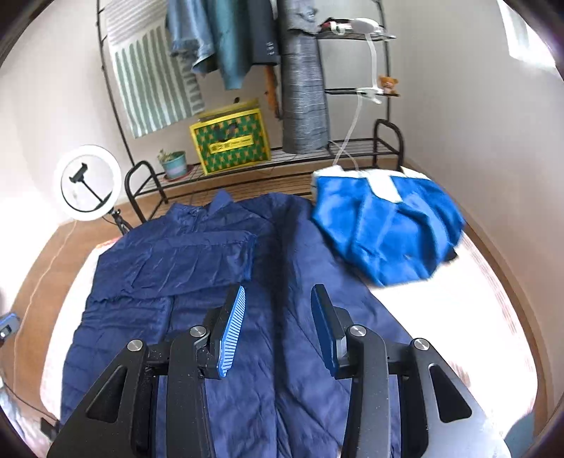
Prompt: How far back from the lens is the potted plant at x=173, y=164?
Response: Roughly 0.999 meters.

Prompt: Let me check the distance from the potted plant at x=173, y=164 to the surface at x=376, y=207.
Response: It comes to 1.015 meters.

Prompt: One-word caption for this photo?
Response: Bedroom

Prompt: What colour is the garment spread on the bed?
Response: It is navy blue.

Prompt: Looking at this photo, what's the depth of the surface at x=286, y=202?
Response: Roughly 0.475 meters.

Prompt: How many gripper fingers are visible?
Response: There are two gripper fingers.

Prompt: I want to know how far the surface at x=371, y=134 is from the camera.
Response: 1.207 meters or so.

